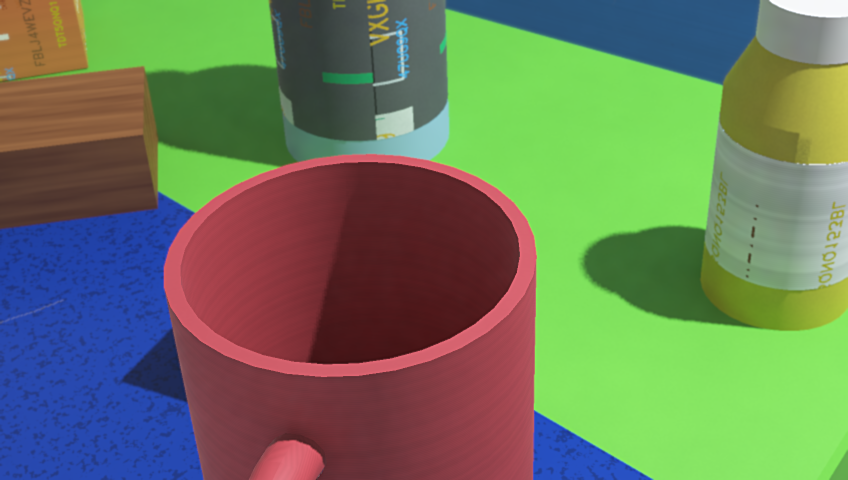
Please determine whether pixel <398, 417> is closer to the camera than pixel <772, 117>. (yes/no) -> Yes.
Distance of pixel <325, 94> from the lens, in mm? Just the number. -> 409
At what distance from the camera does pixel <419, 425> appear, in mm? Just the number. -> 207
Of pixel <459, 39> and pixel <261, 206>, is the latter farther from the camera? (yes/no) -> No.
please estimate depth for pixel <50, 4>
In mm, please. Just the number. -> 482
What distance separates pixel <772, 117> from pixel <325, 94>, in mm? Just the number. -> 154
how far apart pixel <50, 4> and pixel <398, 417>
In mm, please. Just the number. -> 335
